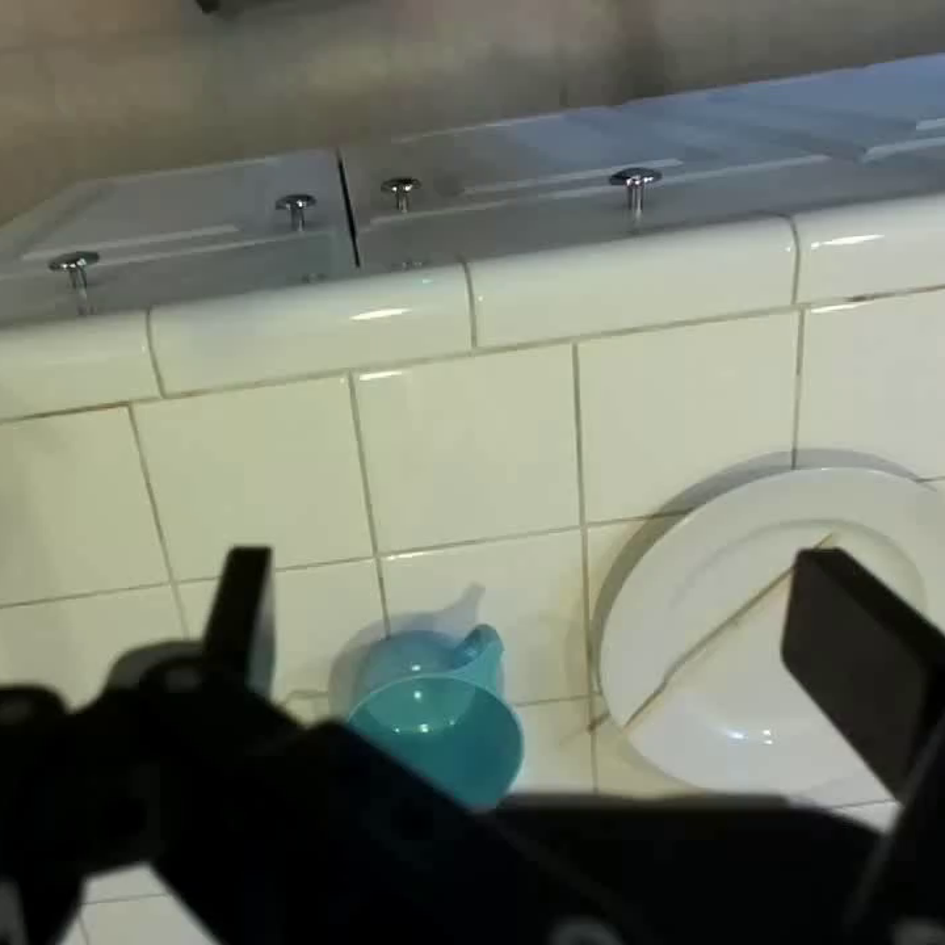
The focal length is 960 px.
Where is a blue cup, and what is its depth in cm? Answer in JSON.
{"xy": [433, 713], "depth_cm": 55.5}
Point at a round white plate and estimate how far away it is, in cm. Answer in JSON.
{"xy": [736, 733], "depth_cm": 55.9}
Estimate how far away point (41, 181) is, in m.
1.364
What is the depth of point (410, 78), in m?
1.314
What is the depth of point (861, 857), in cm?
8.8
